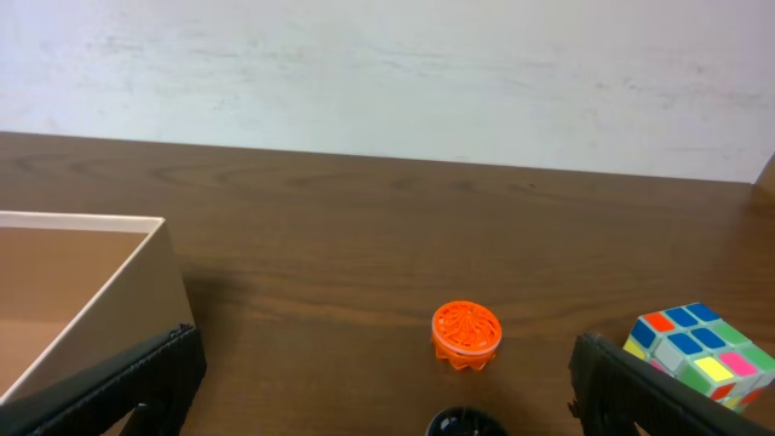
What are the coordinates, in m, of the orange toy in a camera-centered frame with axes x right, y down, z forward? [0.062, 0.083, 0.295]
